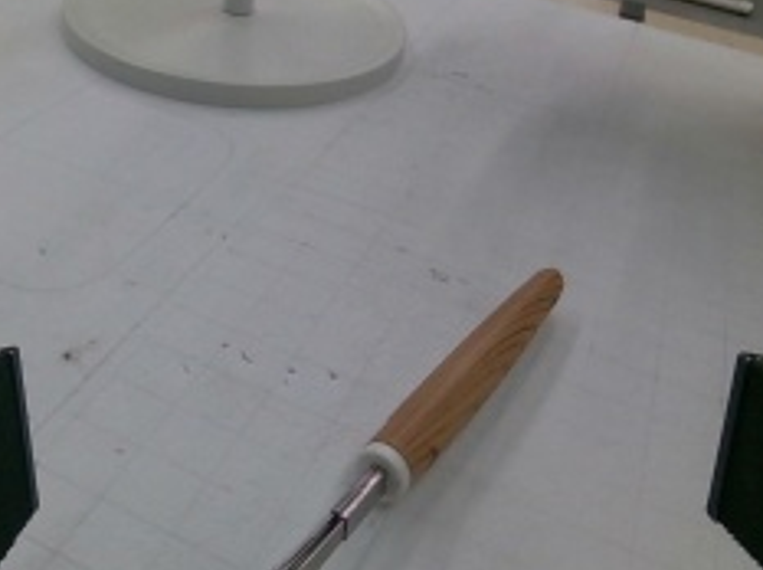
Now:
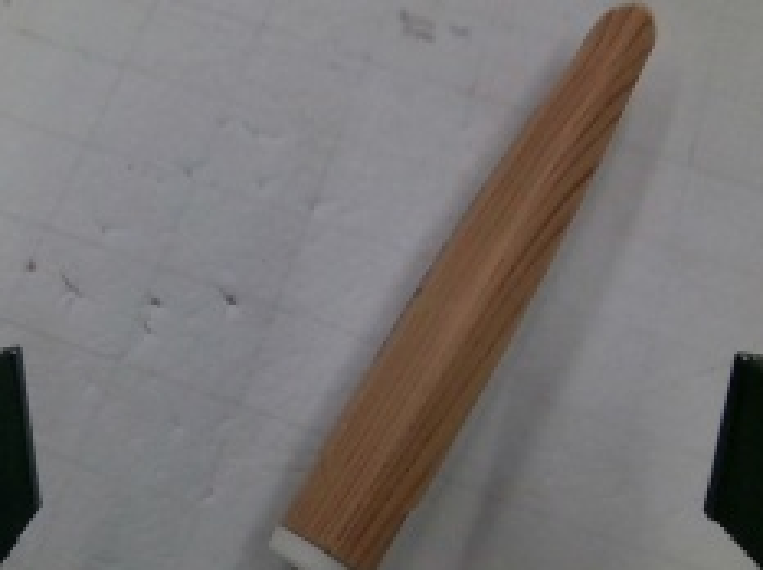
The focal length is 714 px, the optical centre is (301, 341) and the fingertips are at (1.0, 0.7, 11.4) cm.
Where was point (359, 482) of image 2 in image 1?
[411, 426]
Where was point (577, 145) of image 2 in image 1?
[523, 316]
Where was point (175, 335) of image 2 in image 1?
[301, 386]
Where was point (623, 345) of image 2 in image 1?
[557, 425]
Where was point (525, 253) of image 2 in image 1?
[498, 345]
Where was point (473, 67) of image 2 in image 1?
[470, 296]
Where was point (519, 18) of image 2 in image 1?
[495, 279]
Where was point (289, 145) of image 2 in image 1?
[369, 315]
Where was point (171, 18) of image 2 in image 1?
[311, 255]
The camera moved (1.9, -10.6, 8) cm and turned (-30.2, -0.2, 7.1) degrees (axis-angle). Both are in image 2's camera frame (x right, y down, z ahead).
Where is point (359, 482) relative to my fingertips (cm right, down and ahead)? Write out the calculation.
Match in image 1: (411, 426)
Lens distortion: small
Without the rotation = (411, 426) rotated by (30.2, 0.2, -7.1) degrees = (409, 16)
Parallax in y = 16 − 482 = -466 px
Pixels from centre = 16 − 341 = -325 px
Depth = (focal length × move down − pixels from centre × move ahead) ÷ parallax = (714 × (-10.6) − (-325) × 8) ÷ (-466) = (-7568.4 − (-2600)) ÷ (-466) = -4968.4 ÷ (-466) = 10.7 cm
Right of the camera = (x − centre x) × depth ÷ focal length = (359 − 301) × 10.7 ÷ 714 = 0.9 cm
Down from the camera = (y − centre y) × depth ÷ focal length = (482 − 341) × 10.7 ÷ 714 = 2.1 cm
From the fingertips = (right, down, depth) − fingertips = (0.9, 2.1, 10.7) − (1.0, 0.7, 11.4) = (-0.1, 1.4, -0.7) cm
Would closing now pinch that exact spot? maybe
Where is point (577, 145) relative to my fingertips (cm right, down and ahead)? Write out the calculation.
Match in image 1: (523, 316)
Lens distortion: small
Without the rotation = (523, 316) rotated by (30.2, 0.2, -7.1) degrees = (537, -144)
Parallax in y = -144 − 145 = -289 px
Pixels from centre = -144 − 341 = -485 px
Depth = (focal length × move down − pixels from centre × move ahead) ÷ parallax = (714 × (-10.6) − (-485) × 8) ÷ (-289) = (-7568.4 − (-3880)) ÷ (-289) = -3688.4 ÷ (-289) = 12.8 cm
Right of the camera = (x − centre x) × depth ÷ focal length = (577 − 301) × 12.8 ÷ 714 = 4.9 cm
Down from the camera = (y − centre y) × depth ÷ focal length = (145 − 341) × 12.8 ÷ 714 = -3.5 cm
From the fingertips = (right, down, depth) − fingertips = (4.9, -3.5, 12.8) − (1.0, 0.7, 11.4) = (3.9, -4.2, 1.4) cm
Would closing now pinch that exact spot? no
